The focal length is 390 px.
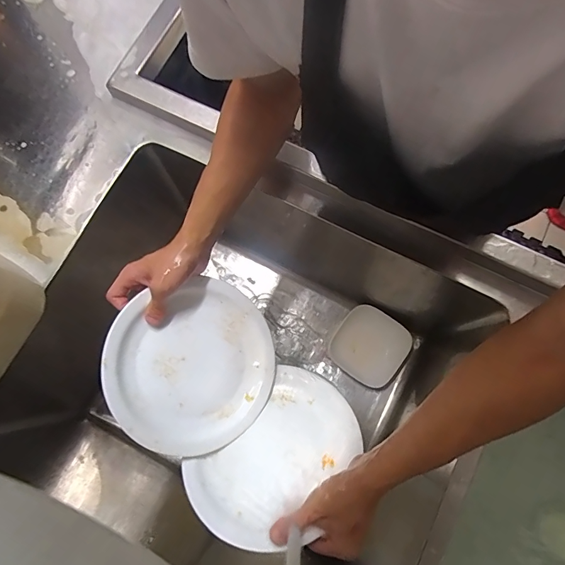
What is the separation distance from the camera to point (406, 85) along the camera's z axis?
232 mm

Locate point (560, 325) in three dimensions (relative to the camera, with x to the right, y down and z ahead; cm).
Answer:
(22.1, 3.4, 30.9)

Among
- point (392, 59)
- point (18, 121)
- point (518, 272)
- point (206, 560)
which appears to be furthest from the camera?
point (206, 560)

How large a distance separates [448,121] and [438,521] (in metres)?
0.478

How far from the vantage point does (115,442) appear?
2.709 ft

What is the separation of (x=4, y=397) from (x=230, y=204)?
17.23 inches

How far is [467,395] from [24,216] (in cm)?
64.0

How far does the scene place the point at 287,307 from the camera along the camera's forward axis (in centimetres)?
91.2

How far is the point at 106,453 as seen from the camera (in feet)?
2.664

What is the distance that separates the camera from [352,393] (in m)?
0.870

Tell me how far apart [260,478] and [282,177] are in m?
0.469

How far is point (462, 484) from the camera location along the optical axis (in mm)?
494

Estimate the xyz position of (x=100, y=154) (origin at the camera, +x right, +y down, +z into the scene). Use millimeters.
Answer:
(-286, -201, 608)

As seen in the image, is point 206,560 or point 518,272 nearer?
point 518,272

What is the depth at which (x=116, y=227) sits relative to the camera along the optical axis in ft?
2.080

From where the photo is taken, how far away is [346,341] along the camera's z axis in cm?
84.6

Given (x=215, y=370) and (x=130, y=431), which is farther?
(x=215, y=370)

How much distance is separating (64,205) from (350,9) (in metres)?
0.534

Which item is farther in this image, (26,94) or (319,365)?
(319,365)

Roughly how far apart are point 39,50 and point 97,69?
0.371ft

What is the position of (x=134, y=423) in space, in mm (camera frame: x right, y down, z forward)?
(-182, 173, 475)

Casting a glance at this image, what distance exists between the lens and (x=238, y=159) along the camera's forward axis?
0.471 m

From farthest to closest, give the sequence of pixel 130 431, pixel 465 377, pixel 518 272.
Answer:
pixel 518 272 → pixel 130 431 → pixel 465 377
